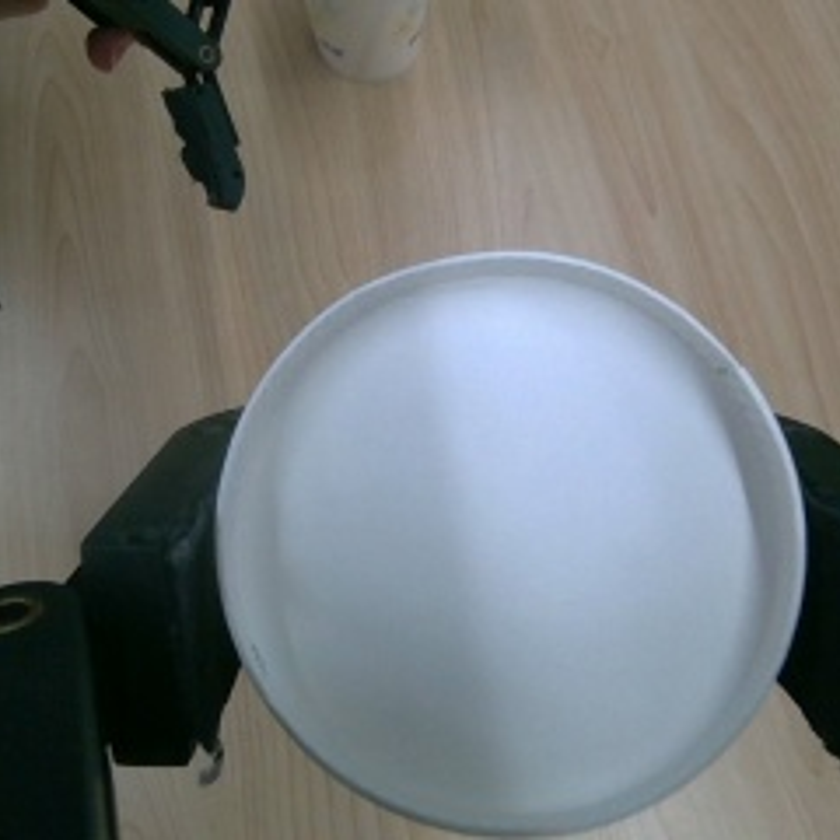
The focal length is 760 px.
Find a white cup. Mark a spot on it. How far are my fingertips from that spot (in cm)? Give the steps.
Where the fingertips would meet: at (489, 464), depth ≈ 11.2 cm
White cup: at (383, 40), depth ≈ 35.9 cm
Forward = object depth - fingertip depth = 35.9 - 11.2 = 24.7 cm
Right of the fingertips ≈ -3.1 cm
Down from the fingertips ≈ -18.6 cm
Distance = √(forward² + right² + down²) = √(24.7² + (-3.1)² + (-18.6)²) = 31.1 cm
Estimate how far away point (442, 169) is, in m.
0.377
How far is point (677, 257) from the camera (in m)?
0.370
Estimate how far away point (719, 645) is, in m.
0.075
